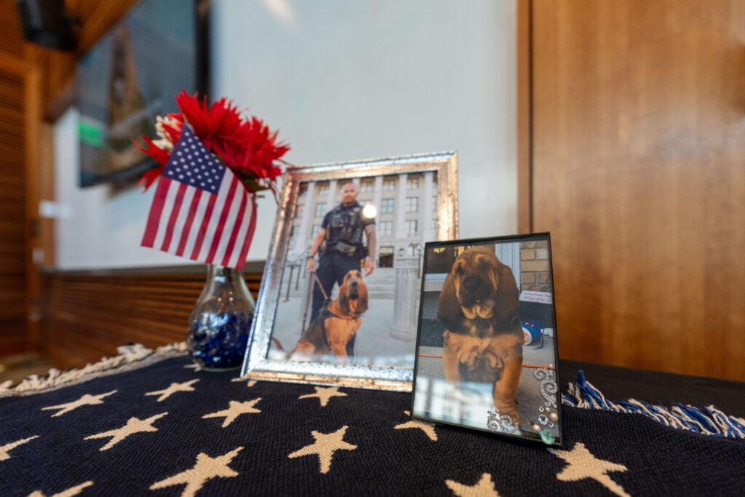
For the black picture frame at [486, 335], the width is 0.13 m.
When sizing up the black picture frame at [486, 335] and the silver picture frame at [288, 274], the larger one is the silver picture frame.
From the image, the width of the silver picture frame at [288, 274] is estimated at 0.20 m.
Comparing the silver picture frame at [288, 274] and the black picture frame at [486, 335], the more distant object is the silver picture frame.
